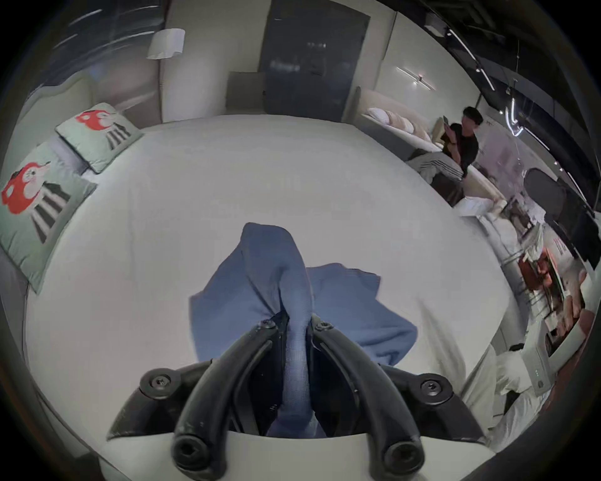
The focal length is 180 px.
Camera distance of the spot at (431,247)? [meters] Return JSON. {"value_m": 0.385}
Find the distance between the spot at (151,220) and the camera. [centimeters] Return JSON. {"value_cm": 28.7}
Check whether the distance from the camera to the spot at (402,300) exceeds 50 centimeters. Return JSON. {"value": false}
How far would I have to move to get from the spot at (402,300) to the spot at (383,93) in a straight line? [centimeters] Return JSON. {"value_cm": 349.4}
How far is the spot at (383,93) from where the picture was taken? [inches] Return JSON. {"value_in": 85.4}
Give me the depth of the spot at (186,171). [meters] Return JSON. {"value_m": 0.414}
